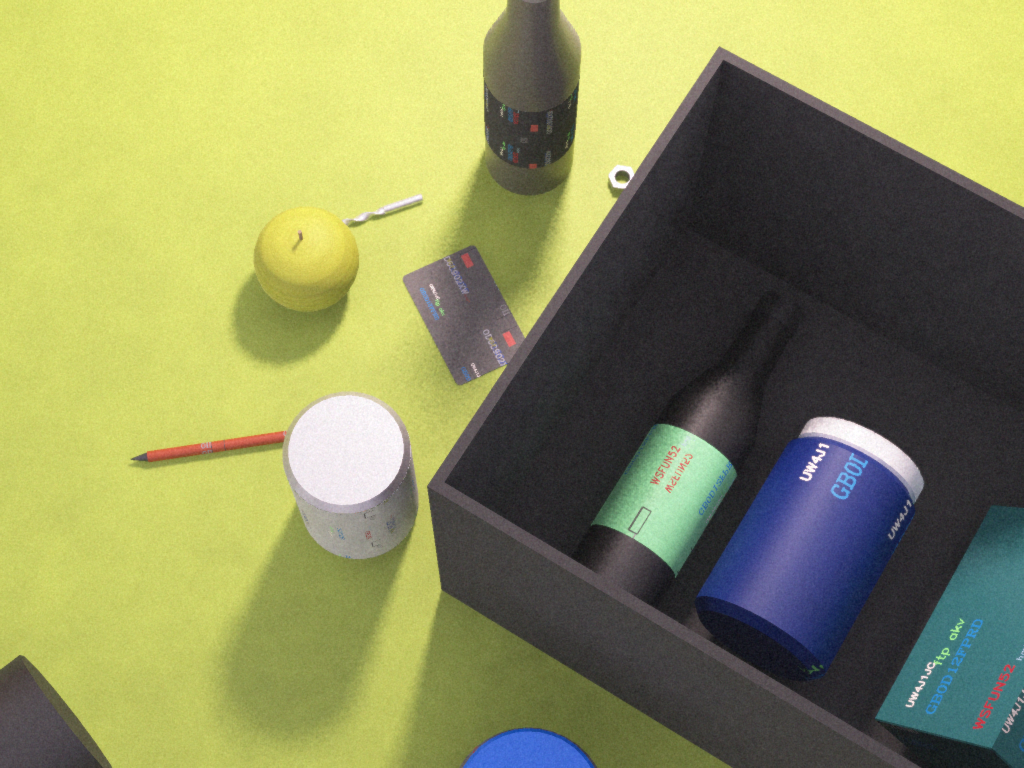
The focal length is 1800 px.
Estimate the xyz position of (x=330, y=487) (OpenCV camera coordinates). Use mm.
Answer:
(-103, 59, 1023)

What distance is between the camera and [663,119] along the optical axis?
1230mm

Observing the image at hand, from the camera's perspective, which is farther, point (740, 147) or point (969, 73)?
point (969, 73)

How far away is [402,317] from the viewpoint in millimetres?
1178

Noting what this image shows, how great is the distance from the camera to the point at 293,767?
1.08 meters

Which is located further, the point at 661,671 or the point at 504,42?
the point at 504,42

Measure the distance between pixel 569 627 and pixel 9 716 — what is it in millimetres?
341

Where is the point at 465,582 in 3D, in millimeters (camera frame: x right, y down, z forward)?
(-27, 117, 1056)

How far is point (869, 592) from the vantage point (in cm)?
105.8

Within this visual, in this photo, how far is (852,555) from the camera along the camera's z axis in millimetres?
1038

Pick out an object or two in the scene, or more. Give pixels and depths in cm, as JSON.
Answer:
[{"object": "bottle", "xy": [688, 461], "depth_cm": 107.9}]

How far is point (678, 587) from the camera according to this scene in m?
1.11

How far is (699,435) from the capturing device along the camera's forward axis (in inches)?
42.69

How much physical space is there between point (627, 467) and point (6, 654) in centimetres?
39.7

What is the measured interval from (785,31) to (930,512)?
356 millimetres

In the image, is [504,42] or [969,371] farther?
[969,371]

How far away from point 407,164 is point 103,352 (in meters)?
0.24

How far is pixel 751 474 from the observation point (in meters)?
1.14
